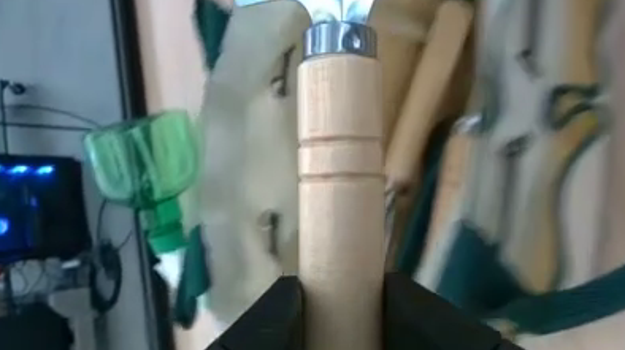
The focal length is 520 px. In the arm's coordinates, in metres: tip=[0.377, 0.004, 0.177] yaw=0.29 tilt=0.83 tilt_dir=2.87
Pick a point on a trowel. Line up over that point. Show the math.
Trowel: at (341, 184)
Where the gripper would land: (567, 259)
Error right in the image ≈ 0.008 m (as if seen from straight overhead; perspective puts the point's pixel left of the landing spot)
Error up in the image ≈ 0.021 m
Image right, in the arm's axes = (cos(yaw), sin(yaw)) = (cos(0.29), sin(0.29)) = (0.958, 0.286)
Image up, in the arm's axes = (-sin(yaw), cos(yaw)) = (-0.286, 0.958)
Move = error right × image right + error up × image up = 0.008 × (0.958, 0.286) + 0.021 × (-0.286, 0.958) = (0.002, 0.022) m
Target = tip + move = (0.377, 0.004) + (0.002, 0.022) = (0.379, 0.026) m
Length of the move = √(0.002² + 0.022²) = 0.022 m
Lined up already (within 0.02 m)? 0.022 ≥ 0.02, so no
